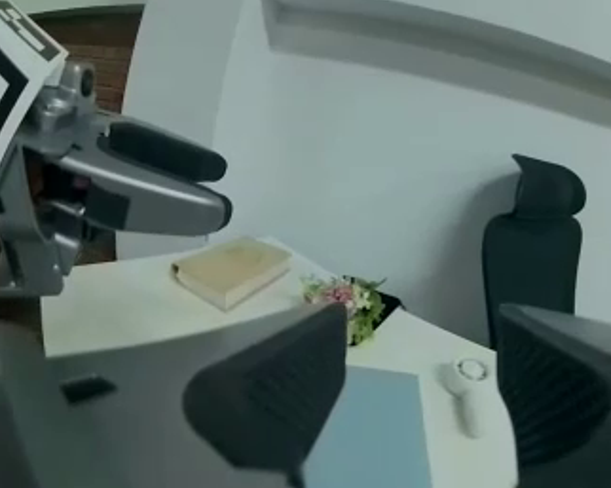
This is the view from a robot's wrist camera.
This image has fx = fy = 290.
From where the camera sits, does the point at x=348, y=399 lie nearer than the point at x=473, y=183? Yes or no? Yes.
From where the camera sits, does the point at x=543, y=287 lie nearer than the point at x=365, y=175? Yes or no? Yes.
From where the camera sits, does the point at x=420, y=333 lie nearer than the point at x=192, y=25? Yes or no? Yes.
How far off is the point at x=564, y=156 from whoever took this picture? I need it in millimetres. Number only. 620
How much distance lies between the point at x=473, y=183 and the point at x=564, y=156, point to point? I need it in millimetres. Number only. 333
